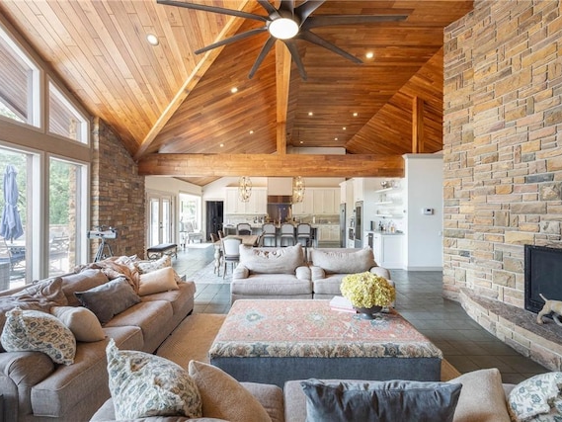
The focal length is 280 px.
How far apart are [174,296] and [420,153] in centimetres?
590

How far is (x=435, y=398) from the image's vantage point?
924 millimetres

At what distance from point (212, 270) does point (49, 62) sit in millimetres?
4530

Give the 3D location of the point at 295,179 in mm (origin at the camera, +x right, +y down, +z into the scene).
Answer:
(516, -1091, 9840)

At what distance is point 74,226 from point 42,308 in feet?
10.7

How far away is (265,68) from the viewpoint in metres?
5.11

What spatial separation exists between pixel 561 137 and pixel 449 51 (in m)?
2.40

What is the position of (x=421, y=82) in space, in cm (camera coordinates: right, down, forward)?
(283, -259, 571)

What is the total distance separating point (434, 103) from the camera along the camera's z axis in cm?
615

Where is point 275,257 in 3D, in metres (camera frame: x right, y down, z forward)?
(-0.09, 0.68, 4.15)

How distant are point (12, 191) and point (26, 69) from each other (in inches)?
61.9

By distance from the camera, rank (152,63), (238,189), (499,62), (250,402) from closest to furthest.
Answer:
(250,402) < (499,62) < (152,63) < (238,189)

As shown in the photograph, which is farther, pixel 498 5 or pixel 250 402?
pixel 498 5

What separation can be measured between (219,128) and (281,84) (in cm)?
266

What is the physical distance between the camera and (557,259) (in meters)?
2.70

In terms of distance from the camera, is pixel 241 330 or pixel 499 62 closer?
pixel 241 330

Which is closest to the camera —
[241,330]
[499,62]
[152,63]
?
[241,330]

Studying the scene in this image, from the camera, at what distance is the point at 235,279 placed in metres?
3.83

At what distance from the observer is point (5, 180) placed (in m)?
3.45

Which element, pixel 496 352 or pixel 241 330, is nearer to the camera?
pixel 241 330

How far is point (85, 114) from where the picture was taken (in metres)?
4.75

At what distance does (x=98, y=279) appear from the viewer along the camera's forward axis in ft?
9.20

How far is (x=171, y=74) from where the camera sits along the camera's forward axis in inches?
167
